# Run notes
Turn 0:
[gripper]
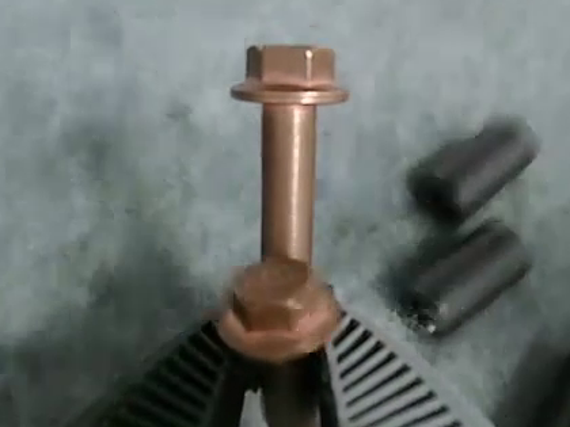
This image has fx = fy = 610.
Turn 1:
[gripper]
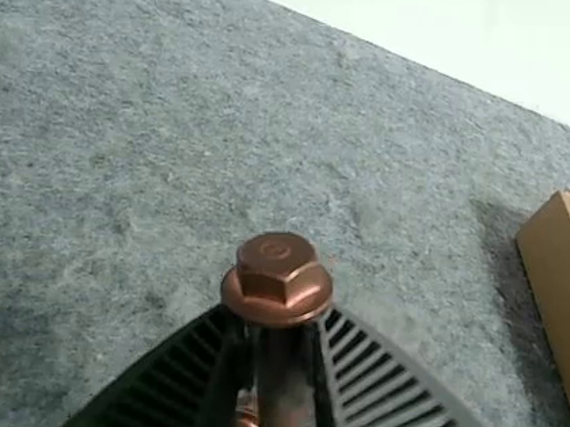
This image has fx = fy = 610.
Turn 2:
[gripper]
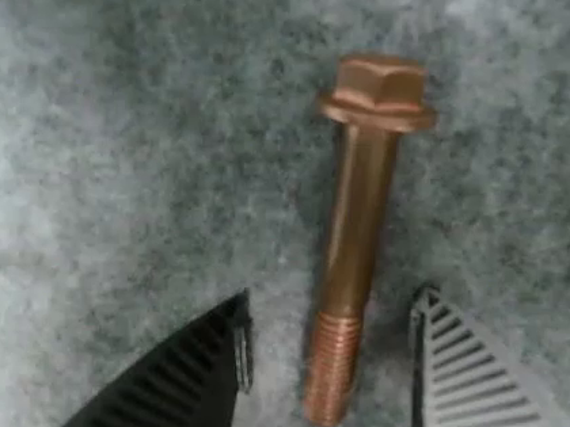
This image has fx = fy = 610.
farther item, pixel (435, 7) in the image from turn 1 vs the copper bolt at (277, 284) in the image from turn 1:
pixel (435, 7) in the image from turn 1
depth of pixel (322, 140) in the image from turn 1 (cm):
34.2
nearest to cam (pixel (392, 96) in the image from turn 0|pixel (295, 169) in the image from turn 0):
pixel (295, 169) in the image from turn 0
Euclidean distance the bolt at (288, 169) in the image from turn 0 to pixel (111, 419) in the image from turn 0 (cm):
5.1
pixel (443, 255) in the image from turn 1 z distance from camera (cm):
31.8
